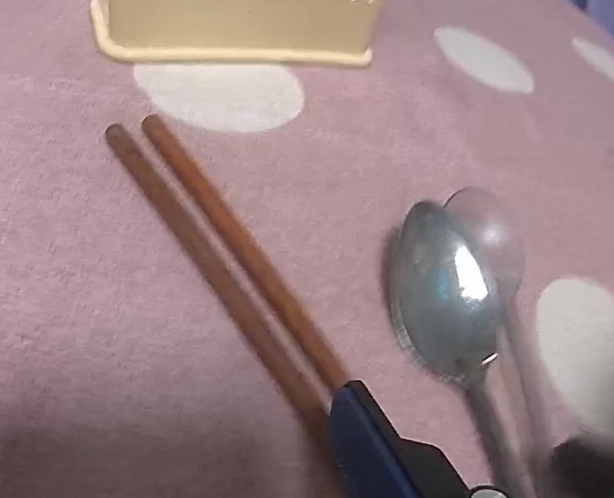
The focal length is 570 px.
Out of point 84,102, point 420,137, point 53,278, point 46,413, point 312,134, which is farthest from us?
point 420,137

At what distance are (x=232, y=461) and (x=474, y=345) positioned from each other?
77 millimetres

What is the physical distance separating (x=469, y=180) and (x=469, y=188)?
0.036 ft

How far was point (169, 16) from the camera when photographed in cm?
21.1

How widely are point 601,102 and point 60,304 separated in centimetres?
37.6

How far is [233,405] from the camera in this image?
0.136m

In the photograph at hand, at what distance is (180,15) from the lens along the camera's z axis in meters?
0.213

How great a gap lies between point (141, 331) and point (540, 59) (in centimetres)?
34.8

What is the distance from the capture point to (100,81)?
0.204 m

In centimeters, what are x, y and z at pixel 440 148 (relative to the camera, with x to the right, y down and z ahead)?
(6.0, -4.3, 23.9)

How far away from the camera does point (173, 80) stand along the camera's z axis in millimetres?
216

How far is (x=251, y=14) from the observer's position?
22.4 cm

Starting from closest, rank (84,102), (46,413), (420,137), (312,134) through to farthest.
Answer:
(46,413) < (84,102) < (312,134) < (420,137)

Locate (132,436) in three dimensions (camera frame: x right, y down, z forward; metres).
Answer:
(-0.039, 0.044, 0.122)

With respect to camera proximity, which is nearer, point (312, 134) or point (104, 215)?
point (104, 215)

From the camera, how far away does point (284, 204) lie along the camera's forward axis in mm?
188

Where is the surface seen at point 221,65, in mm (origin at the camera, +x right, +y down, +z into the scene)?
(-35, -79, 233)

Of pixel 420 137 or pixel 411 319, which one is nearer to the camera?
pixel 411 319

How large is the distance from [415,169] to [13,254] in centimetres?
15.4

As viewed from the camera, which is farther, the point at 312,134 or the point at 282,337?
the point at 312,134

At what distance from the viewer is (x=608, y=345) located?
0.640 ft

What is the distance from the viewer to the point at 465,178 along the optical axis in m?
0.230

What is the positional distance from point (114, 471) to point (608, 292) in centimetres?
20.2
